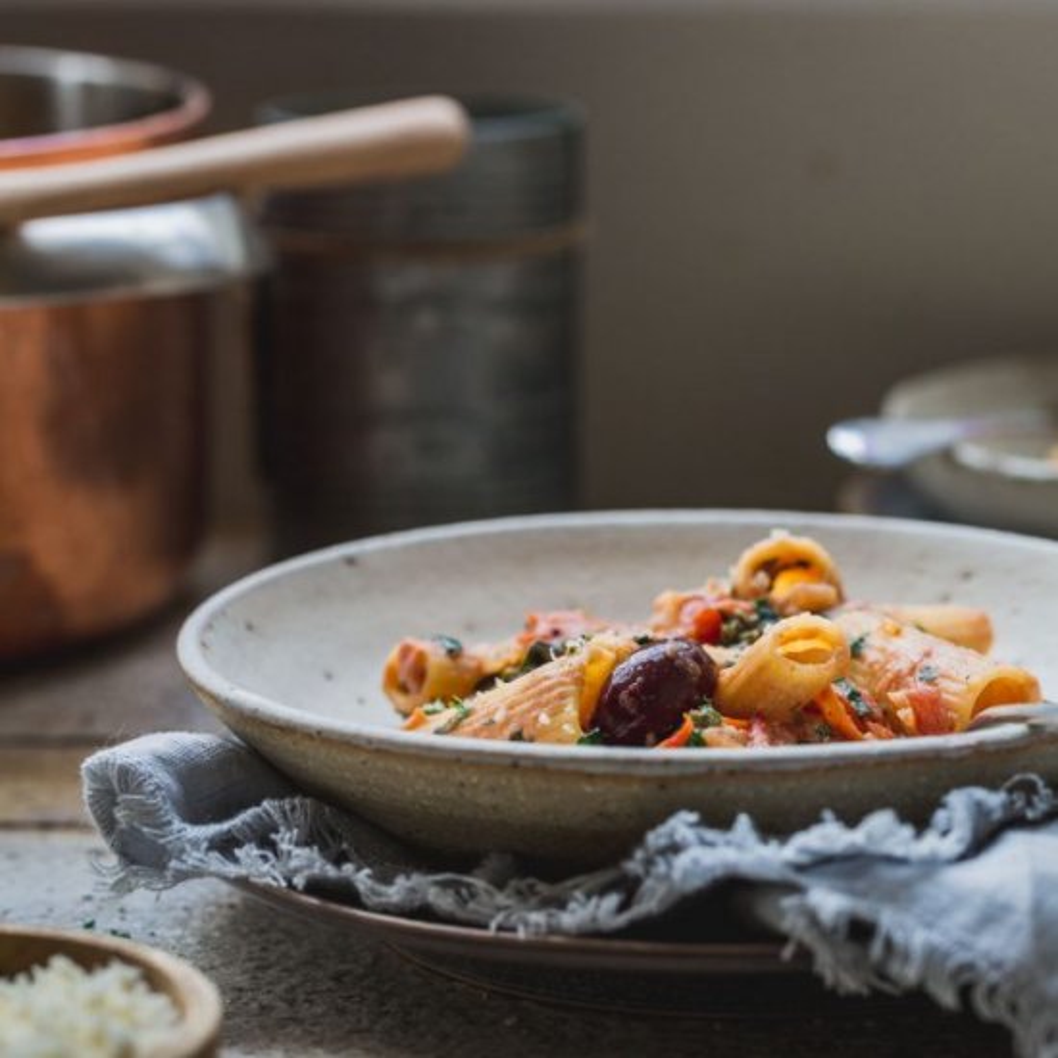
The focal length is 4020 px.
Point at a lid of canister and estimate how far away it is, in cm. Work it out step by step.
Pixel: (460, 199)
Opposite edges: (264, 206), (579, 160)
Span in the image = sqrt((579 - 264)**2 + (206 - 160)**2) = 318 px
True span ~ 10.0 cm
Distance = focal length * true span / span in the image = 4020 * 10.0 / 318 = 126.4 cm
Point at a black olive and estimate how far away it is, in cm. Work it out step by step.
Pixel: (653, 693)
Opposite edges: (601, 733), (705, 653)
Span in the image = sqrt((705 - 601)**2 + (733 - 653)**2) = 131 px
True span ~ 2.7 cm
Distance = focal length * true span / span in the image = 4020 * 2.7 / 131 = 82.9 cm
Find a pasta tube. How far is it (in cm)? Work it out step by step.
Pixel: (533, 699)
Opposite edges: (410, 730), (635, 647)
Span in the image = sqrt((635 - 410)**2 + (730 - 647)**2) = 240 px
True span ~ 5.0 cm
Distance = focal length * true span / span in the image = 4020 * 5.0 / 240 = 83.8 cm
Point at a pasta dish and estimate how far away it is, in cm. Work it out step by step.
Pixel: (718, 666)
Opposite edges: (383, 683), (1024, 672)
Span in the image = sqrt((1024 - 383)**2 + (683 - 672)**2) = 641 px
True span ~ 13.7 cm
Distance = focal length * true span / span in the image = 4020 * 13.7 / 641 = 85.9 cm
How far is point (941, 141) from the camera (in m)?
1.372
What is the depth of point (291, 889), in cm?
82.7
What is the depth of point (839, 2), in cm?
136.1
